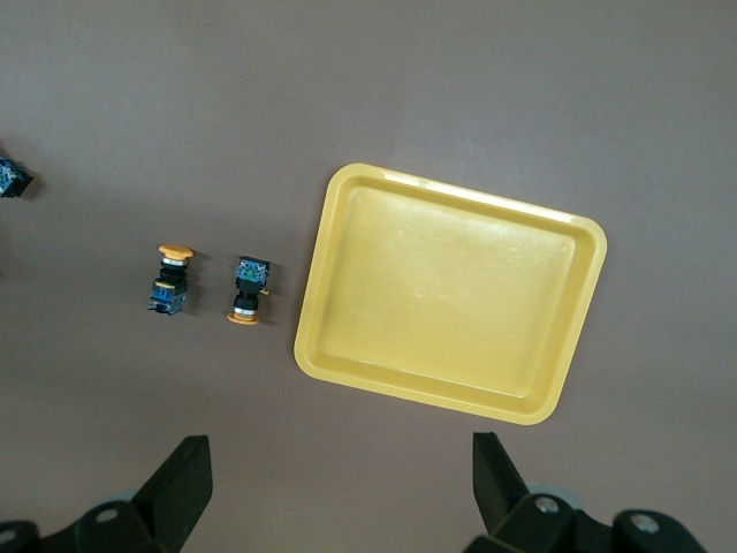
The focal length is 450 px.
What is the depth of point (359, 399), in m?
0.581
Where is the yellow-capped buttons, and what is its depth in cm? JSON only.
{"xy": [174, 281], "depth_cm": 53.4}
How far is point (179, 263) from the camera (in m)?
0.529
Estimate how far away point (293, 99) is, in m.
0.524
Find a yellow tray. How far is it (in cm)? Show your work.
Pixel: (449, 288)
Opposite edges: (310, 264), (582, 328)
Apparent span = √((582 − 310)² + (328 − 264)²) = 279 px
Real span ≈ 33.2 cm
Distance = focal length × real span ÷ apparent span = 450 × 33.2 ÷ 279 = 53.5 cm
